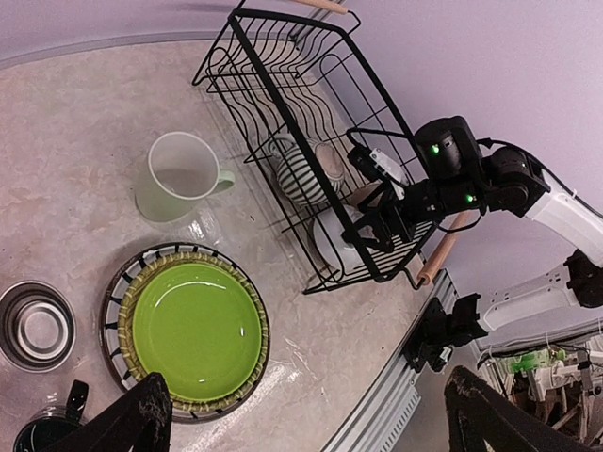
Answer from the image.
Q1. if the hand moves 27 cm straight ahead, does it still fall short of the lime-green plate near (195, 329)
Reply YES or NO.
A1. NO

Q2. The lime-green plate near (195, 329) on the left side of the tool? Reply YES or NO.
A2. YES

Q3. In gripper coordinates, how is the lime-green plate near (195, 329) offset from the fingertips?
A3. 11.7 cm left, 16.4 cm down and 19.6 cm forward

